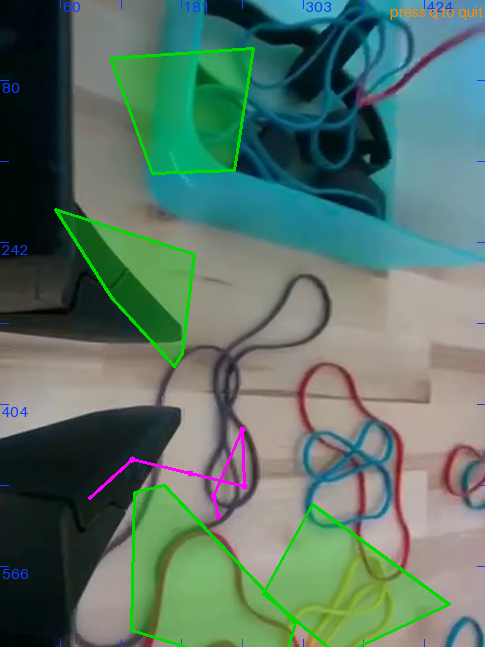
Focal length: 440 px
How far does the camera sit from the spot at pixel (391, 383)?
280 millimetres

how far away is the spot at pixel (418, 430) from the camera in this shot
288 millimetres

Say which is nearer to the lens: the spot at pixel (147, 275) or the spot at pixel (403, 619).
the spot at pixel (147, 275)

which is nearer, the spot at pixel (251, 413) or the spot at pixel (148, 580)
the spot at pixel (148, 580)

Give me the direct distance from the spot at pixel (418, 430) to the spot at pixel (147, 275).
204 millimetres

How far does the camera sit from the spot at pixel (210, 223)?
218 millimetres

